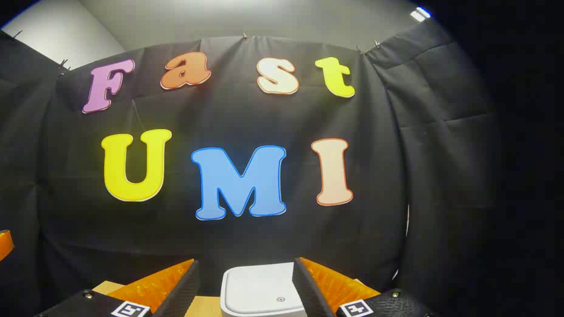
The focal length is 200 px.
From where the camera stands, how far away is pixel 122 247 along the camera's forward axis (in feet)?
1.561

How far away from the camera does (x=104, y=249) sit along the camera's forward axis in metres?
0.437

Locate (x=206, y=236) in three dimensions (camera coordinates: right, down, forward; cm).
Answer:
(-26.6, 31.8, 60.8)

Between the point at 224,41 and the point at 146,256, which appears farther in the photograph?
the point at 224,41

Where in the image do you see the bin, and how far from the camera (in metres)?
[261,316], 0.198 metres

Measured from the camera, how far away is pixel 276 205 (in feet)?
2.271

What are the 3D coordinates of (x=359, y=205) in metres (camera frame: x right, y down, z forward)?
(0.345, 0.222, 0.780)

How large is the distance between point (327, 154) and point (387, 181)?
33.6 cm

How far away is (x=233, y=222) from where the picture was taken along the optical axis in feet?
2.110

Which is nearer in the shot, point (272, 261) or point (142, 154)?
point (142, 154)

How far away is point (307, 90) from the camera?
0.811 metres

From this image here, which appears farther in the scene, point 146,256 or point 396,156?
point 396,156

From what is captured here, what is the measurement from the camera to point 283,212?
27.42 inches

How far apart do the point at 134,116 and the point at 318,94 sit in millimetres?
772

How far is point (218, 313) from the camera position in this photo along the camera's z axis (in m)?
0.417

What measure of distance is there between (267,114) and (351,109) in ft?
1.339

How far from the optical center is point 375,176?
31.77 inches

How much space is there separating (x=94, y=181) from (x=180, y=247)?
18.15 inches
